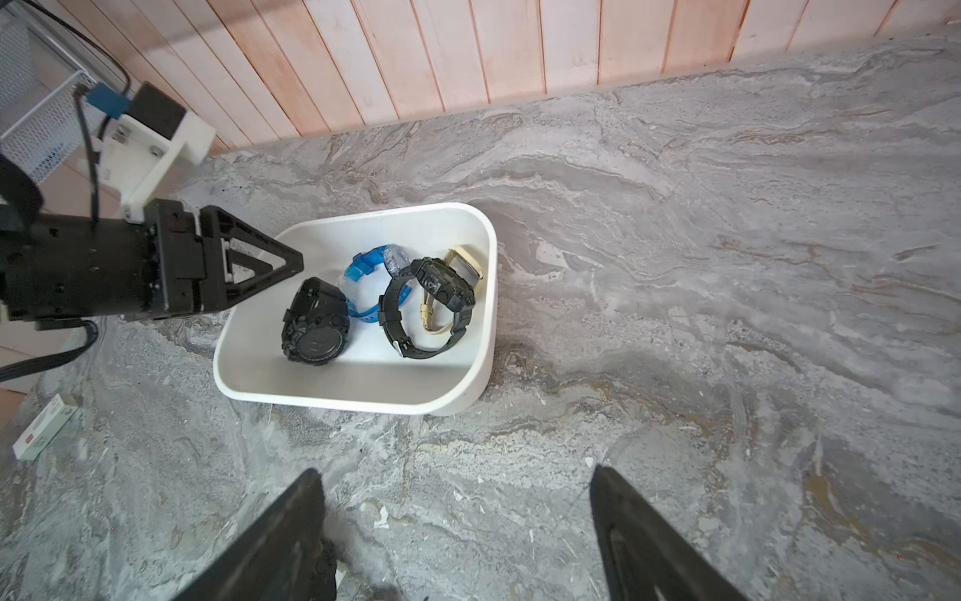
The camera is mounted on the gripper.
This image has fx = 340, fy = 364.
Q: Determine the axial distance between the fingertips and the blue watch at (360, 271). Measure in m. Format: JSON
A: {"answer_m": 0.259}
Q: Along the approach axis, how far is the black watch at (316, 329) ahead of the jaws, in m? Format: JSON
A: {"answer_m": 0.186}
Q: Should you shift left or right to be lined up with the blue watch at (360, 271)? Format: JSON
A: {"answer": "left"}
